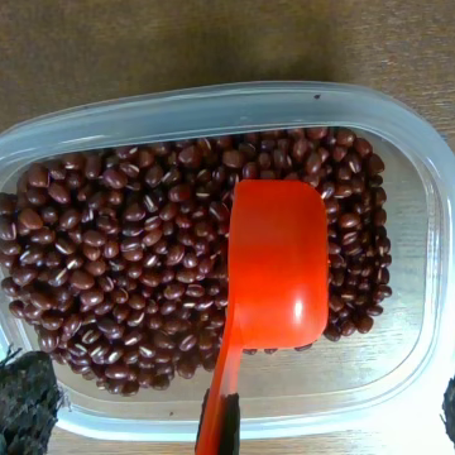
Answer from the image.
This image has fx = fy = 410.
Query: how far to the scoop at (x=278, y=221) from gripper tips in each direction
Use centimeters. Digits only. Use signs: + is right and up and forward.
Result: [0.6, 2.1, 4.2]
